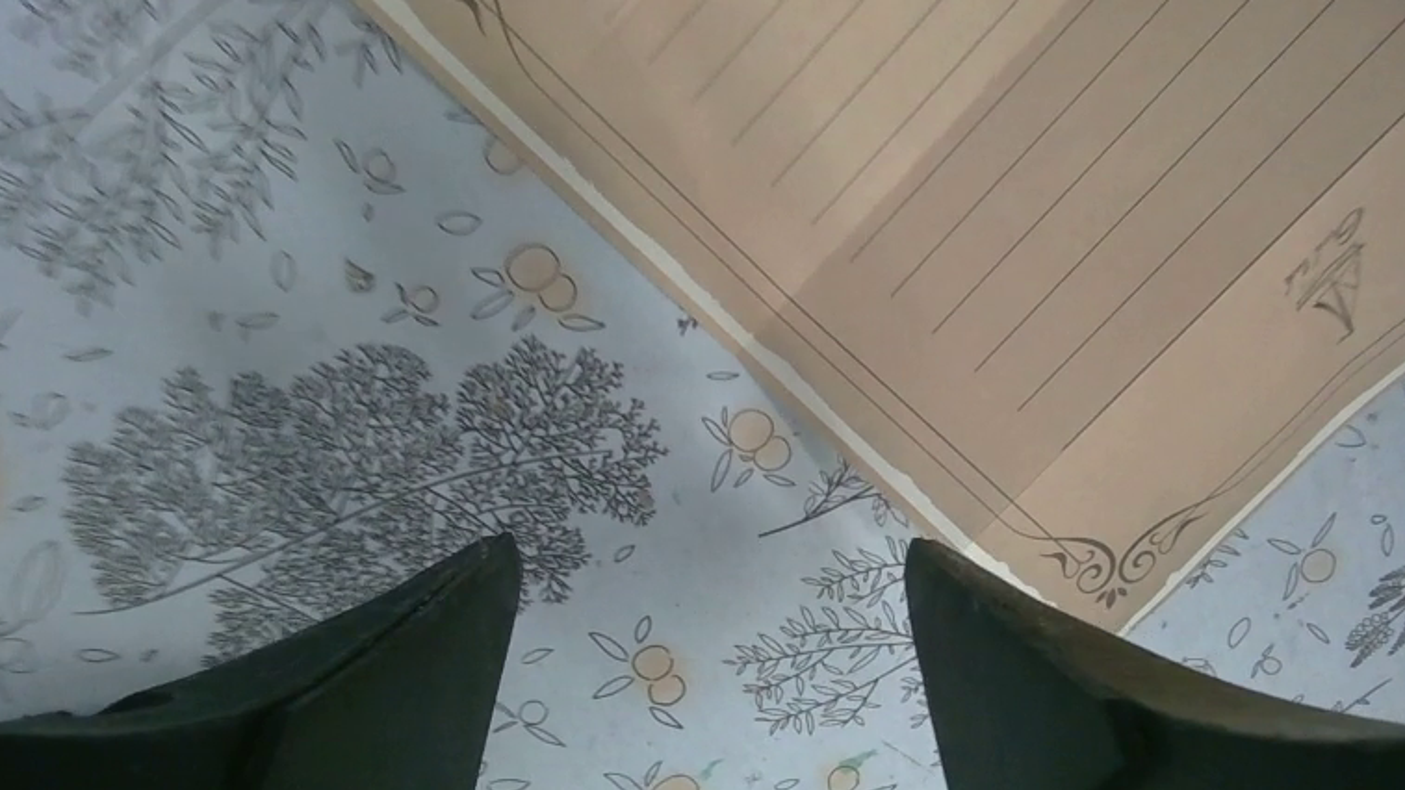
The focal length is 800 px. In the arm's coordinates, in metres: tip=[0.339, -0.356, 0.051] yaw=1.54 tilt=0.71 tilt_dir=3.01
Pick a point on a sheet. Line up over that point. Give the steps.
Sheet: pixel (1032, 212)
Spot straight below the gripper: (691, 508)
Offset right in the image ≈ 0.077 m
Offset up in the image ≈ 0.068 m
Image right, in the arm's axes = (cos(yaw), sin(yaw)) = (cos(1.54), sin(1.54)) = (0.031, 1.000)
Image up, in the arm's axes = (-sin(yaw), cos(yaw)) = (-1.000, 0.031)
Move = offset right × image right + offset up × image up = 0.077 × (0.031, 1.000) + 0.068 × (-1.000, 0.031) = (-0.066, 0.079) m
New position = tip + move = (0.339, -0.356) + (-0.066, 0.079) = (0.273, -0.277) m
Length of the move = √((-0.066)² + 0.079²) = 0.103 m
Lined up before the move (within 0.02 m)? 0.103 ≥ 0.02, so no
